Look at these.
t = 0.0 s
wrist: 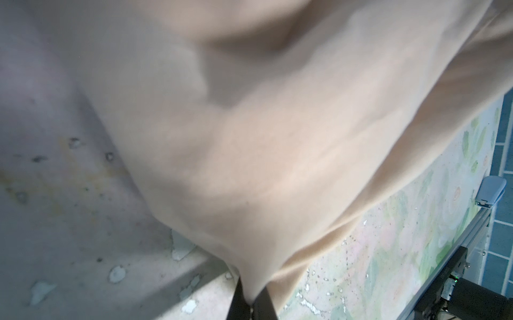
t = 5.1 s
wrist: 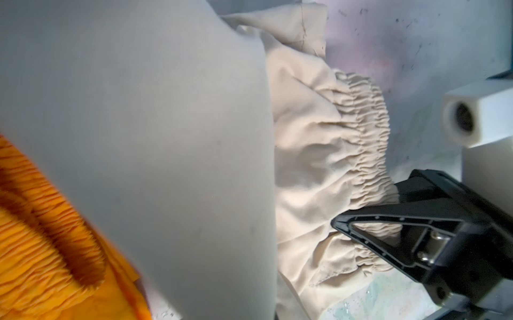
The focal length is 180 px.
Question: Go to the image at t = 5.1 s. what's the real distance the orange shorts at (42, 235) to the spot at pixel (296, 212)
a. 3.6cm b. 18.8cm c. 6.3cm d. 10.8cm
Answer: b

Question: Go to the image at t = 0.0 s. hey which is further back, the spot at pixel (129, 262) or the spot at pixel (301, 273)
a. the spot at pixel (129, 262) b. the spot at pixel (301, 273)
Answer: b

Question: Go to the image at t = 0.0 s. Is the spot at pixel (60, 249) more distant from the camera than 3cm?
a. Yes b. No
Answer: a

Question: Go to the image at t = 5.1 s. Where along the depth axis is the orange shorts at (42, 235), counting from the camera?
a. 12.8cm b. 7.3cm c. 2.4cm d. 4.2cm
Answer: a

